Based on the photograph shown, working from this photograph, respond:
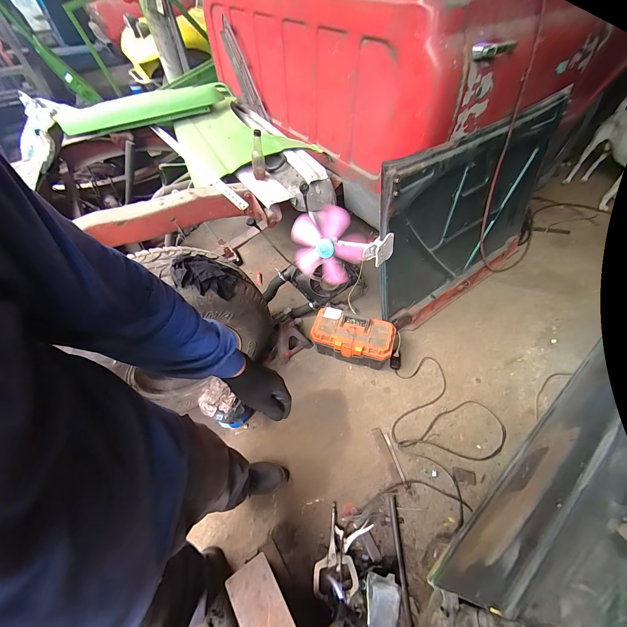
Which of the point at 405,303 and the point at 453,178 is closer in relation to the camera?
the point at 453,178

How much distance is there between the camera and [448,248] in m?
1.519

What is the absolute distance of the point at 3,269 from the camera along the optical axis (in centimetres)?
18.8

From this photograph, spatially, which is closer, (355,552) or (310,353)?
(355,552)

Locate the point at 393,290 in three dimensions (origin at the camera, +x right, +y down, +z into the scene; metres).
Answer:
(0.392, -0.111, 1.376)

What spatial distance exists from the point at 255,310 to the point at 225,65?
5.717ft

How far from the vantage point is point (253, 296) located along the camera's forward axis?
1105 mm

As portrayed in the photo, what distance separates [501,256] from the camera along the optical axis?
1.860m

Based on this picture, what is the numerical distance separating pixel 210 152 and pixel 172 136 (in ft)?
1.024

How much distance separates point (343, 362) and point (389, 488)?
1.927 ft

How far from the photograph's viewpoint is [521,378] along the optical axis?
140.7cm

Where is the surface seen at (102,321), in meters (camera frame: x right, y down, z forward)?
(-0.258, 0.009, 0.344)

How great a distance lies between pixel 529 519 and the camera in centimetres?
39.3

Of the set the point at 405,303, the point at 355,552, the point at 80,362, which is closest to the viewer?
the point at 80,362

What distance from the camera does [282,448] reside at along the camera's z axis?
1.249 meters

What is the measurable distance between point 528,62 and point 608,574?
1.669 m

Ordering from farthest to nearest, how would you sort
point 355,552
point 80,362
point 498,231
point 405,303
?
point 498,231 → point 405,303 → point 355,552 → point 80,362

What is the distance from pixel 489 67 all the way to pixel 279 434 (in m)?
1.679

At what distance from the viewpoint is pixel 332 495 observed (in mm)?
1137

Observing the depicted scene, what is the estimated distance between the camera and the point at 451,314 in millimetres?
1666

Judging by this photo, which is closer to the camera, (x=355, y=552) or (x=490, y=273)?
(x=355, y=552)

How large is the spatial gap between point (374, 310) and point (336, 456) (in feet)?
2.784

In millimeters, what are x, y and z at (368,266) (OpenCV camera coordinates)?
(304, -263, 1557)
